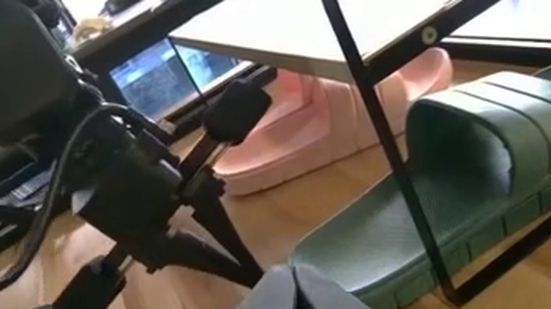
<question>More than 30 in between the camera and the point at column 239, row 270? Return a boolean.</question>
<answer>False</answer>
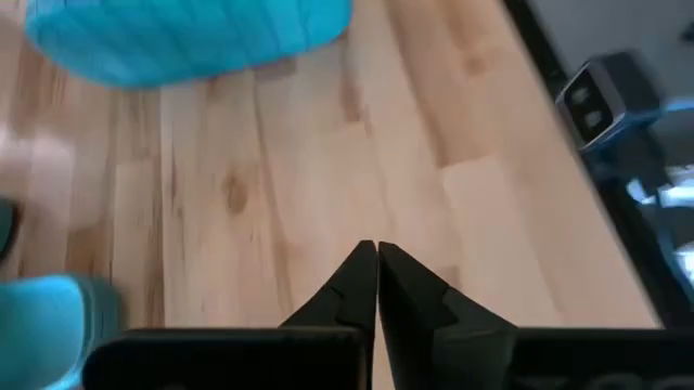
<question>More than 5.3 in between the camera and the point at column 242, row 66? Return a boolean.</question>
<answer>True</answer>
